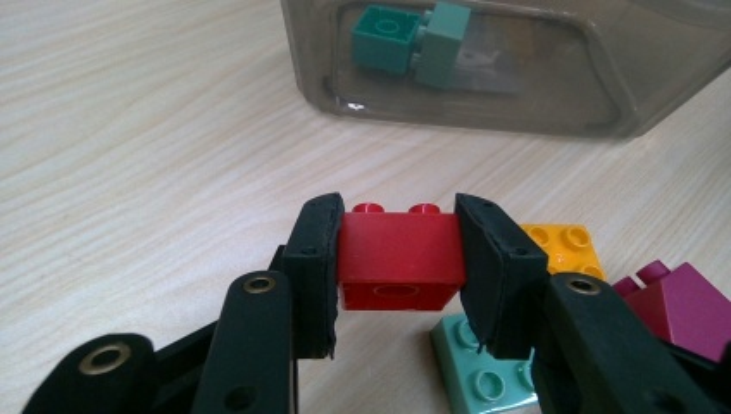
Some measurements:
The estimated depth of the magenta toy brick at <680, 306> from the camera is 124 millimetres.
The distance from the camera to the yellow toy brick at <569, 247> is 145 millimetres.
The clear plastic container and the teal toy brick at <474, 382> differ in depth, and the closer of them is the teal toy brick.
